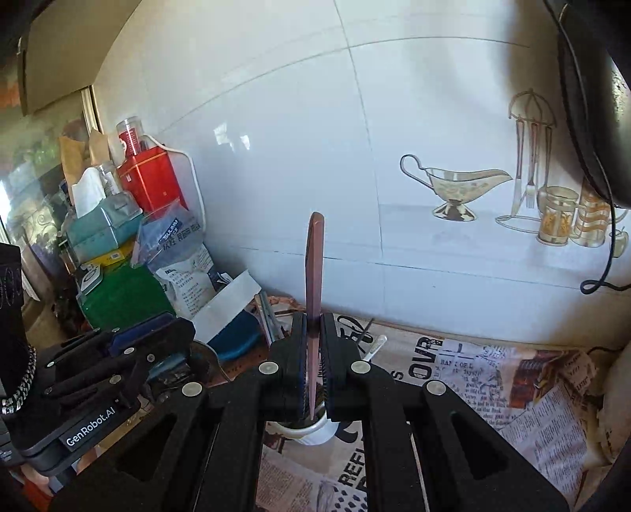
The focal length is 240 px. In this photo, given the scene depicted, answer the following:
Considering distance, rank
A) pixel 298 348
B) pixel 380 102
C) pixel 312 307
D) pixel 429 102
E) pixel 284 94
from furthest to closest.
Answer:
1. pixel 284 94
2. pixel 380 102
3. pixel 429 102
4. pixel 312 307
5. pixel 298 348

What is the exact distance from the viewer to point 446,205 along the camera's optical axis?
0.250 meters

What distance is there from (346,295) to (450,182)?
26.1 cm

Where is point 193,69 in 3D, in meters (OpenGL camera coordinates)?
(-0.194, 0.323, -0.282)

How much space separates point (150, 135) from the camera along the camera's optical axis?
0.419 meters

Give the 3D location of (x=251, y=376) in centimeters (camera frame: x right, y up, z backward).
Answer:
(-1.9, -3.9, -7.3)

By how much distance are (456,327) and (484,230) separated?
179 millimetres

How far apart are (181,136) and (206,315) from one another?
34.3cm

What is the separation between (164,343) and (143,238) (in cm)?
33.7

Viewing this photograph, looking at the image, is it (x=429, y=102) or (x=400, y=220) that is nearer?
(x=429, y=102)

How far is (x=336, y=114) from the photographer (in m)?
0.249

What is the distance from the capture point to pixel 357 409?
65 mm

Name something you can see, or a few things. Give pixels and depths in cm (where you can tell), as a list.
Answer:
- white cup [311,431]: 23.9 cm
- pink stick [314,275]

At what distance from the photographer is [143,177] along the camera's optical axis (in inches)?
15.68

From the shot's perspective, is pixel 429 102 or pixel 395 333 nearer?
pixel 429 102

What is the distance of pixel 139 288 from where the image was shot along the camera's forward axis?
400 mm

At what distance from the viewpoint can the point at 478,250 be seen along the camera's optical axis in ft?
0.839

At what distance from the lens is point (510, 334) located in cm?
28.4
